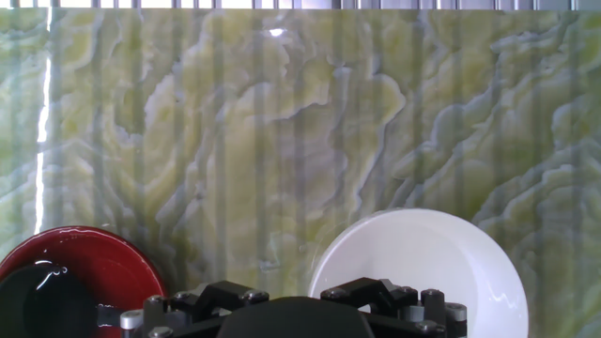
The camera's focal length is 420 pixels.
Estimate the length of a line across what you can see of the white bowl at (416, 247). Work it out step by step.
True size: about 16.0 cm
Opposite edges: (333, 243), (524, 293)
Apparent size = sqrt((524 - 333)^2 + (293 - 243)^2) = 197 px
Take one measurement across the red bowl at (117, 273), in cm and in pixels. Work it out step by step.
True size: about 12.9 cm
Opposite edges: (17, 246), (162, 281)
Apparent size = sqrt((162 - 17)^2 + (281 - 246)^2) = 149 px
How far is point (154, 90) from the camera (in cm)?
42.4
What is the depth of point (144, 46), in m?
0.424
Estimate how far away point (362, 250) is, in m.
0.404
